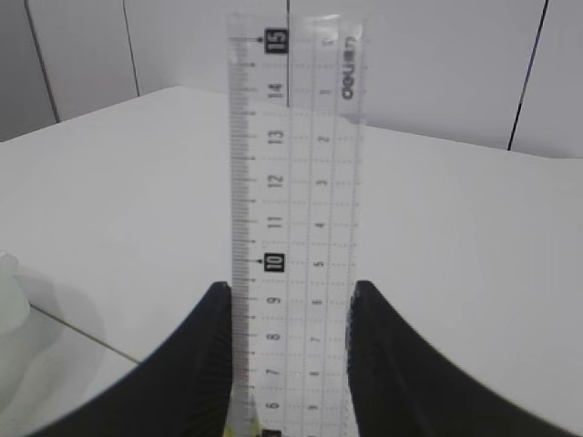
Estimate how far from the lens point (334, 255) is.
Approximately 11.0cm.
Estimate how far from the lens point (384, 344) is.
Approximately 8.5cm.
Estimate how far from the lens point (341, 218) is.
Approximately 10.8cm.
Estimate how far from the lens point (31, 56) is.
Approximately 114.5cm.
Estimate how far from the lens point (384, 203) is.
Approximately 54.6cm.
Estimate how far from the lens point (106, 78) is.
Approximately 109.3cm.
